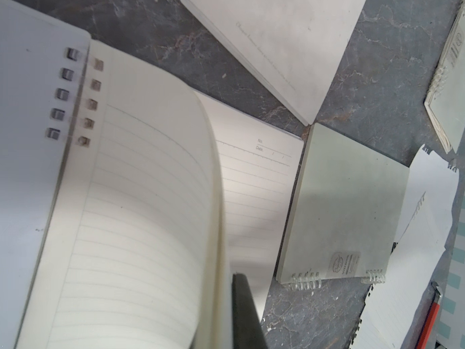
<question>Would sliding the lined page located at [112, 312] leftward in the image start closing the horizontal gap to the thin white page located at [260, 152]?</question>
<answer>no</answer>
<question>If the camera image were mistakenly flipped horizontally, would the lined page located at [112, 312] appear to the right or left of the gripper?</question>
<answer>right</answer>
